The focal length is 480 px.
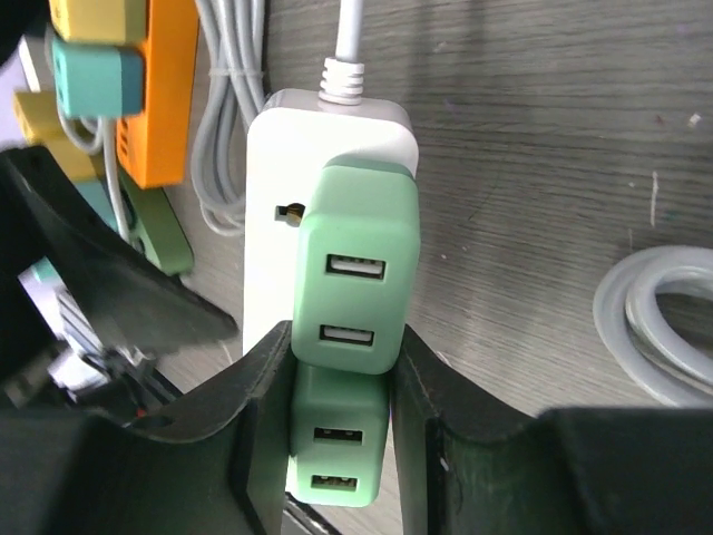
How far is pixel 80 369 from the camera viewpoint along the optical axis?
24.67 inches

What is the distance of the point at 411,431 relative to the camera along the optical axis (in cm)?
9.5

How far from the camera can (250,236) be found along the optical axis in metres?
0.148

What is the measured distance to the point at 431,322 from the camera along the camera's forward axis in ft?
0.753

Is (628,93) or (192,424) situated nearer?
(192,424)

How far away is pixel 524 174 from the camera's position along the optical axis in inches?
7.05

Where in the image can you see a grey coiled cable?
[710, 323]

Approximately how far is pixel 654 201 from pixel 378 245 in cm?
10.3

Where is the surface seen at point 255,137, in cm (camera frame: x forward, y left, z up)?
(13.5, 2.8, 3.6)

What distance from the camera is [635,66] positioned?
0.478 ft

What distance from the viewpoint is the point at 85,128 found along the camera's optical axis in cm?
37.6

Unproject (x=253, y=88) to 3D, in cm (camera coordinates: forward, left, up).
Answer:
(25.6, 5.5, 9.5)

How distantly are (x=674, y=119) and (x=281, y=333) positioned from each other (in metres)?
0.130

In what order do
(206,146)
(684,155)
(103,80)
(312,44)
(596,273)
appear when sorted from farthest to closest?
(103,80), (206,146), (312,44), (596,273), (684,155)

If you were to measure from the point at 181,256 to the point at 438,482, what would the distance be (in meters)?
0.352

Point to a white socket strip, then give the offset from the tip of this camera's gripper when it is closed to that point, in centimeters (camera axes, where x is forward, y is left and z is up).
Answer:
[280,223], offset (-0.4, 1.8, 3.3)

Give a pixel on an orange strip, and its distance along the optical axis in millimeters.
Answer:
(168, 90), 316 millimeters

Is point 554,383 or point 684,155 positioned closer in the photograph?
point 684,155

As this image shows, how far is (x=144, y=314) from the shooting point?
8.43 inches

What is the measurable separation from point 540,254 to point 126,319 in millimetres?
180
